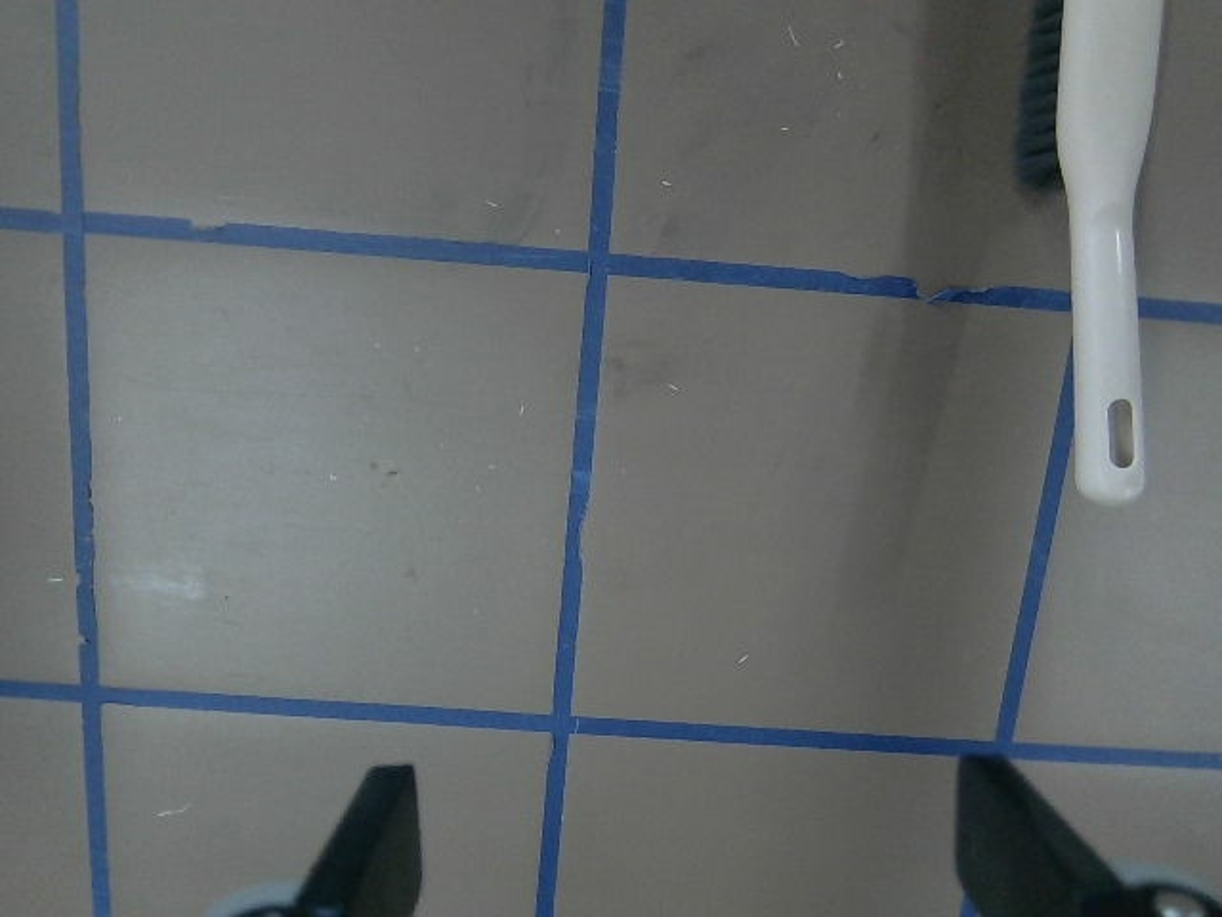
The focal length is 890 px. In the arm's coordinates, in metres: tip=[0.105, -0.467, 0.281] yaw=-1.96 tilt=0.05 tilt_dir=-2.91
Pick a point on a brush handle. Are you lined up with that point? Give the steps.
Brush handle: at (1110, 37)
Going straight down, the gripper lands at: (626, 494)
Gap right in the image: about 0.197 m
Gap up in the image: about 0.191 m
Image right, in the arm's axes = (cos(yaw), sin(yaw)) = (cos(-1.96), sin(-1.96)) = (-0.379, -0.925)
Image up, in the arm's axes = (-sin(yaw), cos(yaw)) = (0.925, -0.379)
Move = gap right * image right + gap up * image up = 0.197 * (-0.379, -0.925) + 0.191 * (0.925, -0.379) = (0.102, -0.255) m
New position = tip + move = (0.105, -0.467) + (0.102, -0.255) = (0.207, -0.722) m
Distance to move = sqrt(0.102^2 + (-0.255)^2) = 0.275 m
Lined up (within 0.02 m)? 0.275 >= 0.02, so no
